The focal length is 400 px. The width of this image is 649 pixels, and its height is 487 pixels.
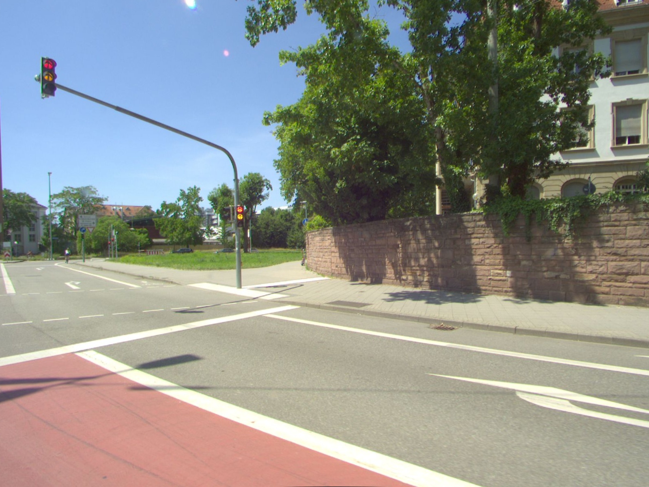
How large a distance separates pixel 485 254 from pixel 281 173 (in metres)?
35.5

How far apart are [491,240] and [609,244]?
2.85 metres

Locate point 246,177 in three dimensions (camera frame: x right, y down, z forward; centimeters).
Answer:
(-1055, -870, 5465)

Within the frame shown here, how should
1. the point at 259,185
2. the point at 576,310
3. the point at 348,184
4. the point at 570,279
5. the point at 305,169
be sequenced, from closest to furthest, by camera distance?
1. the point at 576,310
2. the point at 570,279
3. the point at 348,184
4. the point at 305,169
5. the point at 259,185

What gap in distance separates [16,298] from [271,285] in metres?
8.47

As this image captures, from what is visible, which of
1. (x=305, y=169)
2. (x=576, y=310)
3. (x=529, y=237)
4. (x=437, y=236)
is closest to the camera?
(x=576, y=310)

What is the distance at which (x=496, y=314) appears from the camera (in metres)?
8.76

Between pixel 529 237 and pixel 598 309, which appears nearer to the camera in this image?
pixel 598 309

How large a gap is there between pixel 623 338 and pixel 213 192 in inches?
2111

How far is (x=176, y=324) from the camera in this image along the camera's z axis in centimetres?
832

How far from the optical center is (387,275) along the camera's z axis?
48.9 ft

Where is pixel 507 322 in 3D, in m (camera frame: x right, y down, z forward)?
(3.70, 1.54, 7.95)

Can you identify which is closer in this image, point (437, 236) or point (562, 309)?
point (562, 309)

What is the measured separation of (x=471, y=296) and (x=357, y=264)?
6.06m

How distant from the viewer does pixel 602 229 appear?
934 centimetres

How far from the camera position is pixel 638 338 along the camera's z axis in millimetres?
6463

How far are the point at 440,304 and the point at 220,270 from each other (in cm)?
1735

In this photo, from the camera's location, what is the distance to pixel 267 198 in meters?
56.5

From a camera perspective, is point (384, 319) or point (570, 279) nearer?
point (384, 319)

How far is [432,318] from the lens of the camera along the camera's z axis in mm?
8609

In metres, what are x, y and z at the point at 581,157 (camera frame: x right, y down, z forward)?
(17.05, -5.49, 26.15)

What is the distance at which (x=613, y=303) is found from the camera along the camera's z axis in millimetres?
9172

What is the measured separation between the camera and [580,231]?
961 cm
